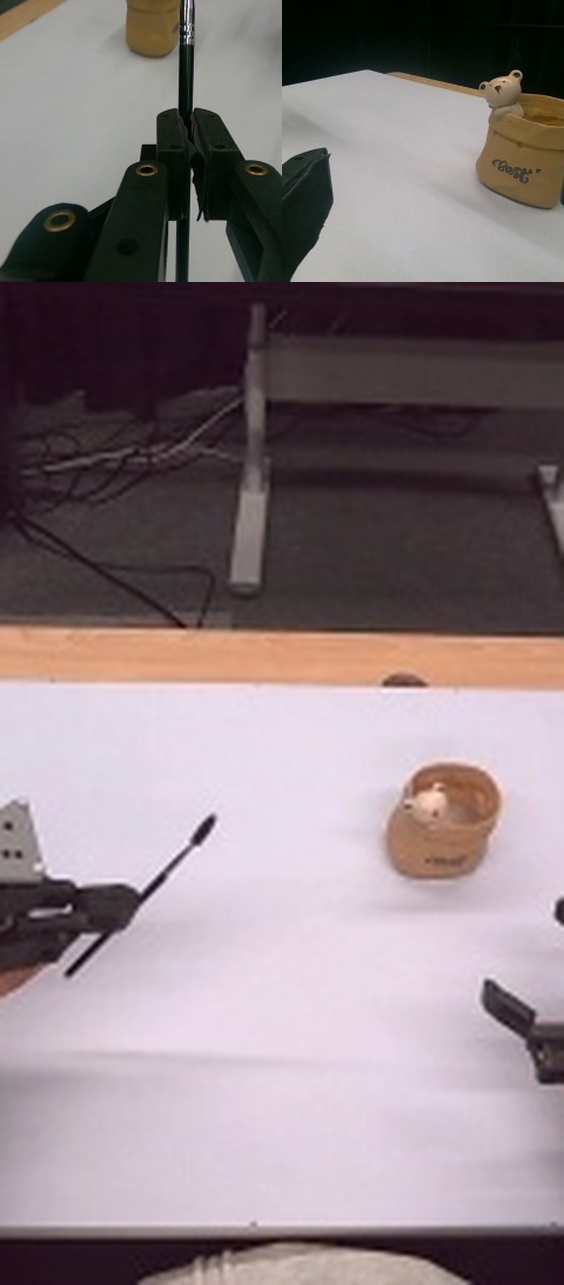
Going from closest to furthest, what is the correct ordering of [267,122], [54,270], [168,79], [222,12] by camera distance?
[54,270] → [267,122] → [168,79] → [222,12]

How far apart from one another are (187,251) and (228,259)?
0.100 metres

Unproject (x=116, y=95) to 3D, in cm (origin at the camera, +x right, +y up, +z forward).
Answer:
(-2.7, 5.3, 30.4)

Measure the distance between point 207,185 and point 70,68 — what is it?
30.7 centimetres

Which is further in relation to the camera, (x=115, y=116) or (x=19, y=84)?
(x=19, y=84)

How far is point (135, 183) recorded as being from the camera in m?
0.066

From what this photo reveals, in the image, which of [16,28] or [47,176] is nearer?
[47,176]

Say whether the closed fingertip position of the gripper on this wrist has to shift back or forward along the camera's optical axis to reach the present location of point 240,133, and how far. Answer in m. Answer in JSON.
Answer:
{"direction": "forward", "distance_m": 0.148}

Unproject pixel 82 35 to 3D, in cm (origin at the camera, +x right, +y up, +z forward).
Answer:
(-8.5, 15.7, 39.0)

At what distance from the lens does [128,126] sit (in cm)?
27.4

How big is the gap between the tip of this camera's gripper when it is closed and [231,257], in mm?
124

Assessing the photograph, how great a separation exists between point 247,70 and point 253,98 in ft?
0.168

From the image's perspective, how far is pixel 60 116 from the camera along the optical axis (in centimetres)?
28.9

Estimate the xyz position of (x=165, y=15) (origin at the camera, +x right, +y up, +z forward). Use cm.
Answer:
(3.0, 15.1, 30.5)

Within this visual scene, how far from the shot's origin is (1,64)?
0.355 m

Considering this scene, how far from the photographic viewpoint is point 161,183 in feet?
0.214

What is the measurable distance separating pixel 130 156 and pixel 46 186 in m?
0.079

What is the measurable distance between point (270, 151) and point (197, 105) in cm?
9.5

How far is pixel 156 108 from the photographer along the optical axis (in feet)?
0.946

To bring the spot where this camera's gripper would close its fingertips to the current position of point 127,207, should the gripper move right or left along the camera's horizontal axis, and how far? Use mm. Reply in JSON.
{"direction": "left", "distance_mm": 25}

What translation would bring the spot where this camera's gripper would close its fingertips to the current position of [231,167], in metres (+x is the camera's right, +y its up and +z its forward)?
(0.005, -0.006, -0.038)

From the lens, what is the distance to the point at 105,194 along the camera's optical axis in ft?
0.745

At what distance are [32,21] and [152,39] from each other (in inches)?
9.91

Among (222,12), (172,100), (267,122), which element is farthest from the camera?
(222,12)

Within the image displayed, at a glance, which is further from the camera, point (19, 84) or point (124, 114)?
point (19, 84)

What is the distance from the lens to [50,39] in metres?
0.388

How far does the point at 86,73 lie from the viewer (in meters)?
0.333
